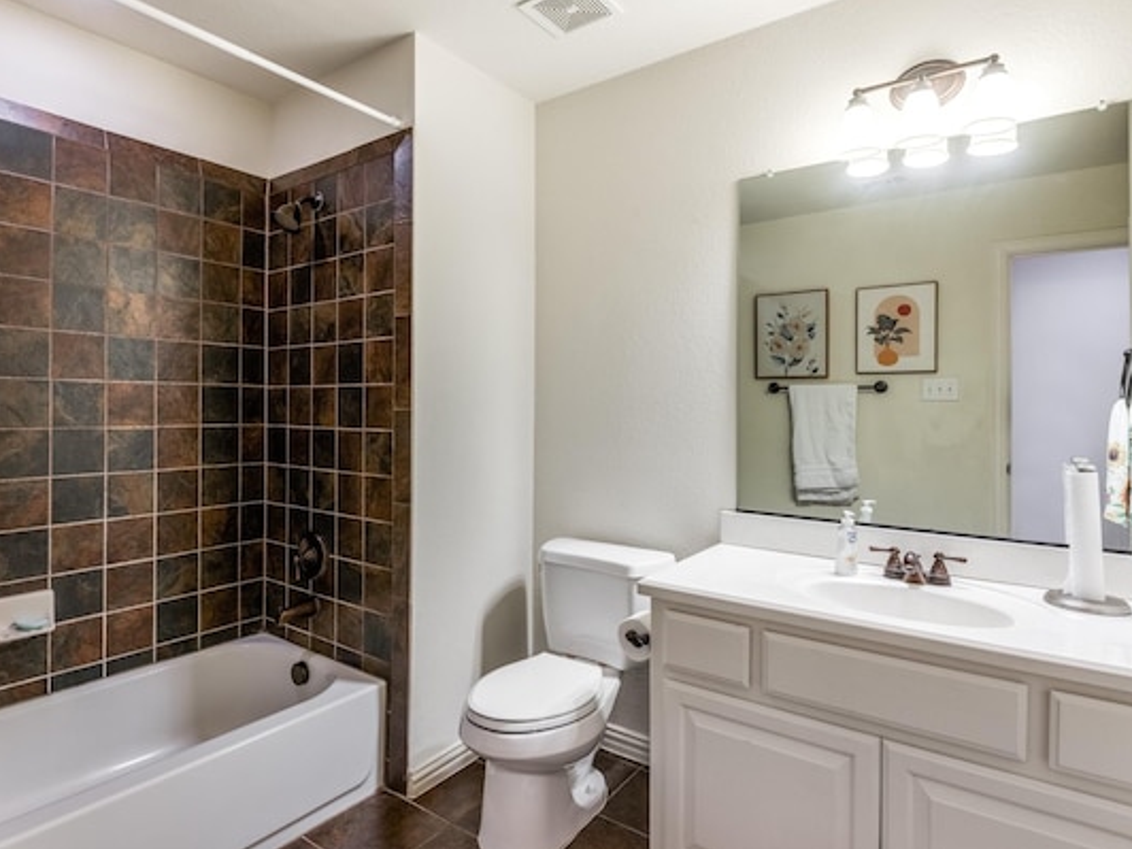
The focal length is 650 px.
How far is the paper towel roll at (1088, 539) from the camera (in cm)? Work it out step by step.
Edge pixels: (1079, 460), (1088, 600)
Real size ≈ 31.3 cm
Size in pixels = √((1088 − 1079)² + (600 − 460)²) = 140 px
Distance from the camera = focal length × real size / size in pixels = 650 × 31.3 / 140 = 145.3 cm
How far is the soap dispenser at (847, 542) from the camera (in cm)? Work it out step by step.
Edge pixels: (846, 509), (846, 576)
Real size ≈ 18.2 cm
Size in pixels = 576 − 509 = 67 px
Distance from the camera = focal length × real size / size in pixels = 650 × 18.2 / 67 = 176.6 cm
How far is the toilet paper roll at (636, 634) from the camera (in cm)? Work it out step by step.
Edge pixels: (637, 612), (637, 663)
Real size ≈ 14.7 cm
Size in pixels = 663 − 612 = 51 px
Distance from the camera = focal length × real size / size in pixels = 650 × 14.7 / 51 = 187.4 cm
